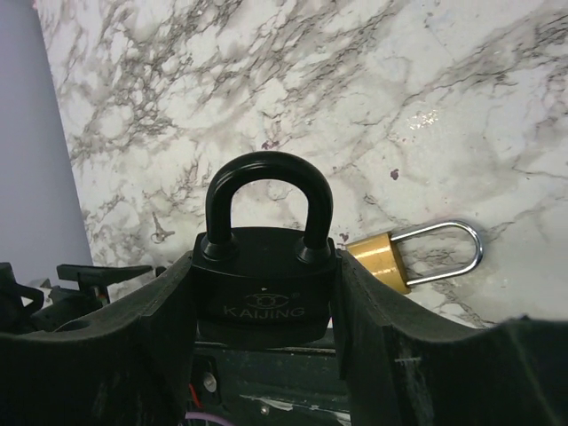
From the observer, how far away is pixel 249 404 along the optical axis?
0.460 metres

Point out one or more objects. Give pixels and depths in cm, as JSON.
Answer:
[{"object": "black padlock", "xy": [265, 266], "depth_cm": 12.0}]

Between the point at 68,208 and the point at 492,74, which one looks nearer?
the point at 492,74

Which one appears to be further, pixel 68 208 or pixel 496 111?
pixel 68 208

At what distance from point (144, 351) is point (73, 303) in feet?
1.430

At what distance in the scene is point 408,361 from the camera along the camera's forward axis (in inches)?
2.29

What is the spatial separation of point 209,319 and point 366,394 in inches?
2.47

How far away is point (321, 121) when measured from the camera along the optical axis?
1.127ft

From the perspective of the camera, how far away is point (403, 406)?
0.065 metres

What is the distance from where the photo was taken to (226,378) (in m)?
0.487

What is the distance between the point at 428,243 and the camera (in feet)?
0.972

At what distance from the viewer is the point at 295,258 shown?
12.6 cm

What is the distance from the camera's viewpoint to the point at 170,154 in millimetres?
500

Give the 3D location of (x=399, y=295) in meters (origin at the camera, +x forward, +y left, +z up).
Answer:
(0.097, -0.031, -0.022)

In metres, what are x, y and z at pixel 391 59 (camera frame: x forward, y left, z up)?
(0.294, -0.089, 0.133)

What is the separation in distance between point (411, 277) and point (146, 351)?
271mm

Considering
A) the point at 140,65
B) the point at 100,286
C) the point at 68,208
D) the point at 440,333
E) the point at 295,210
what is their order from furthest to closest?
the point at 68,208
the point at 140,65
the point at 100,286
the point at 295,210
the point at 440,333

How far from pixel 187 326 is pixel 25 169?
2.536 feet
